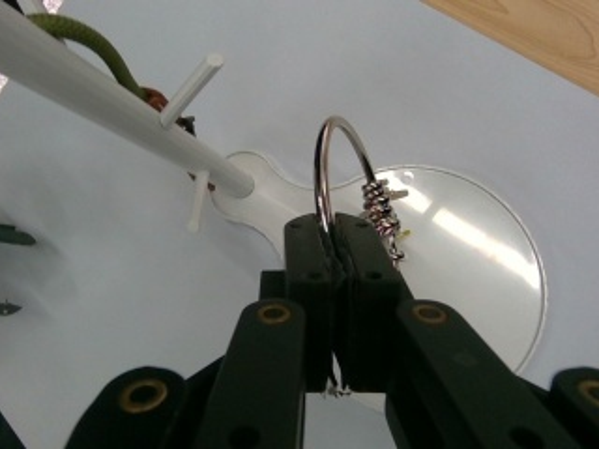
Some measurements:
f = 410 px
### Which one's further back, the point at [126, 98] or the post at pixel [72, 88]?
That would be the point at [126, 98].

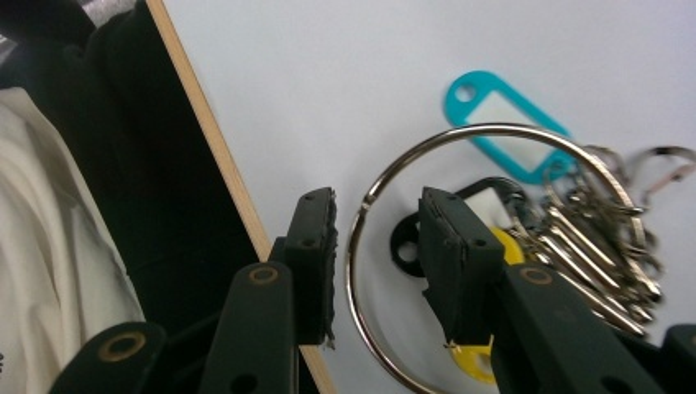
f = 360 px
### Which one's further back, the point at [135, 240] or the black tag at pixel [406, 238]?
That would be the point at [135, 240].

